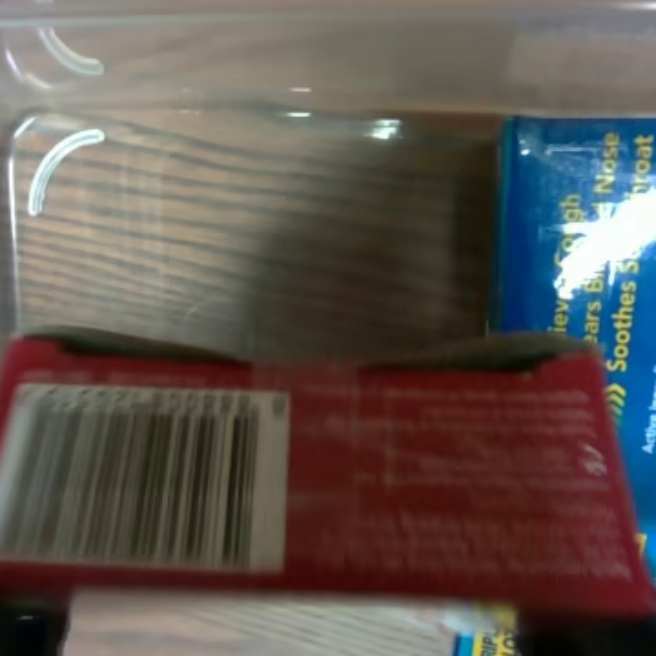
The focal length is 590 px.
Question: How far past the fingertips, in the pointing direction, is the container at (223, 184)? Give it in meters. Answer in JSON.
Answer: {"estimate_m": 0.080}

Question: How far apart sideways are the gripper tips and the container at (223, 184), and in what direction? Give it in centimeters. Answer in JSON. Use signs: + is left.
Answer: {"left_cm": 1.5}

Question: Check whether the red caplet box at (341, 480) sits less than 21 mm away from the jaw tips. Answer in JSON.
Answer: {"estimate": false}

